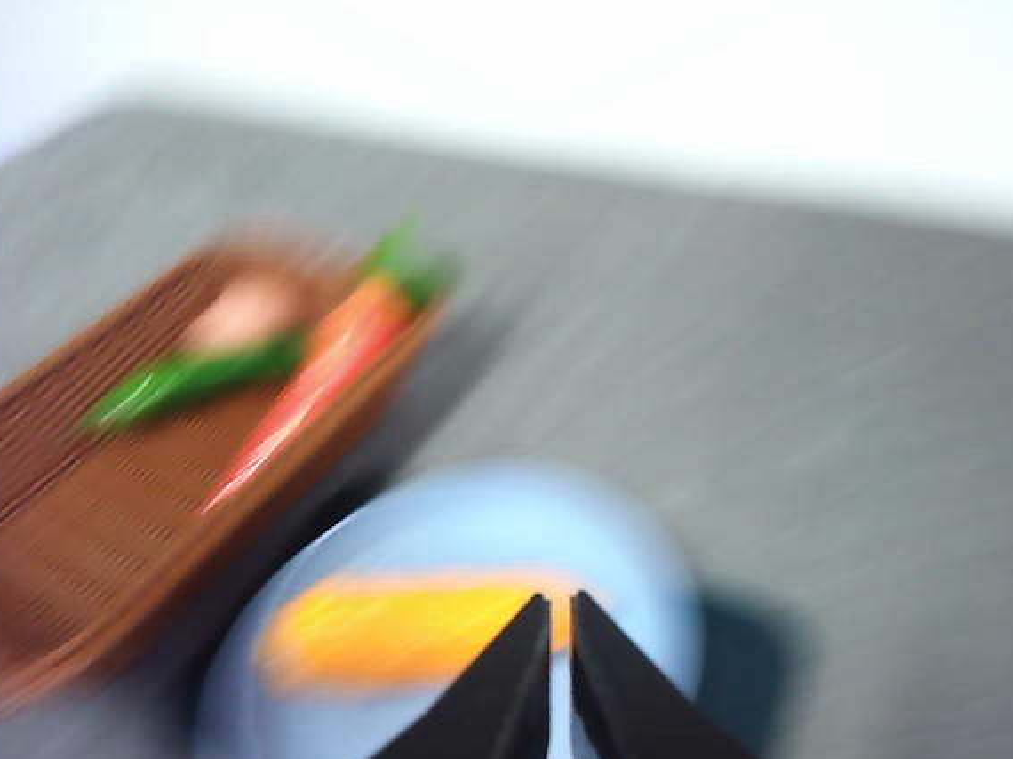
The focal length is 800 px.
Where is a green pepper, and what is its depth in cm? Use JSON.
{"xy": [169, 383], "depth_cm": 47.8}
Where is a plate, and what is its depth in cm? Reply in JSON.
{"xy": [271, 754], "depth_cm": 35.3}
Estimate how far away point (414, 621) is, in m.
0.360
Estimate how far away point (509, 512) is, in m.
0.445
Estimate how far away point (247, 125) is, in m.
0.816
